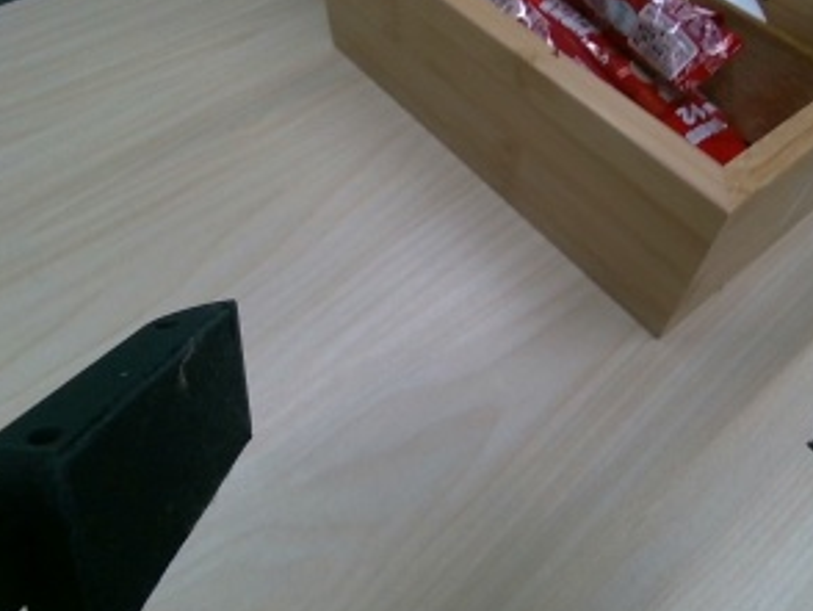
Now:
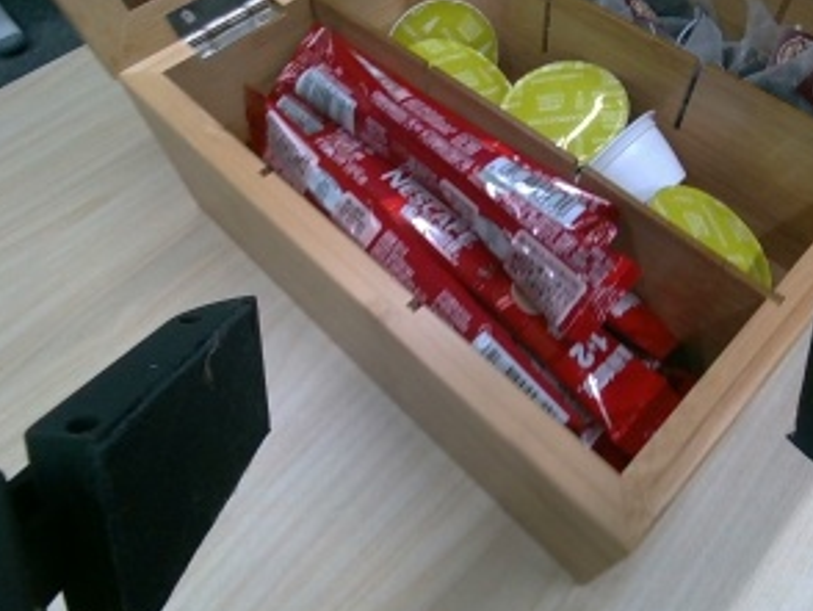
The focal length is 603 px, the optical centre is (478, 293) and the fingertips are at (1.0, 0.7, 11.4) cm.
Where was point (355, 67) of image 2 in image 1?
out of view
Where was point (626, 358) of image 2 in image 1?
[721, 126]
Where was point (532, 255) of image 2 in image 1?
[656, 22]
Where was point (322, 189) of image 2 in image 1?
out of view
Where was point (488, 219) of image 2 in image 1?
out of view
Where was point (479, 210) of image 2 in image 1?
out of view
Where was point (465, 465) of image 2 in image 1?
[561, 240]
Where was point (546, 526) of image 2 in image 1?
[635, 268]
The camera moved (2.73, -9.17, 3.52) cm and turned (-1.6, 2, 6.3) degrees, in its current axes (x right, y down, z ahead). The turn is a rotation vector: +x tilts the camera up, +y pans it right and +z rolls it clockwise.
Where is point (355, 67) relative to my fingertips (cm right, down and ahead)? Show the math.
Match in image 1: out of view, so can't triangulate
Depth ≈ 22.0 cm
Right of the camera = (x − centre x) × depth ÷ focal length = (355 − 478) × 22.0 ÷ 603 = -4.5 cm
Down from the camera = (y − centre y) × depth ÷ focal length = (67 − 293) × 22.0 ÷ 603 = -8.2 cm
Offset = (right, down, depth) − fingertips = (-4.5, -8.2, 22.0) − (1.0, 0.7, 11.4) = (-5.5, -8.9, 10.6) cm
Would closing now pinch that exact spot? no
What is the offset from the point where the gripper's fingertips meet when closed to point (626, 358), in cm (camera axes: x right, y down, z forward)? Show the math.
Match in image 1: (721, 126)
Lens distortion: small
Corrected for the turn = (721, 126) rotated by (1.6, -2, -6.3) degrees = (678, 86)
Parallax in y = 86 − 358 = -272 px
Pixels from centre = 86 − 293 = -207 px
Depth = (focal length × move down − pixels from centre × move ahead) ÷ parallax = (603 × (-9.17) − (-207) × 3.52) ÷ (-272) = (-5529.51 − (-728.64)) ÷ (-272) = -4800.87 ÷ (-272) = 17.7 cm
Right of the camera = (x − centre x) × depth ÷ focal length = (626 − 478) × 17.7 ÷ 603 = 4.3 cm
Down from the camera = (y − centre y) × depth ÷ focal length = (358 − 293) × 17.7 ÷ 603 = 1.9 cm
Offset = (right, down, depth) − fingertips = (4.3, 1.9, 17.7) − (1.0, 0.7, 11.4) = (3.3, 1.2, 6.3) cm
Would closing now pinch that exact spot? no
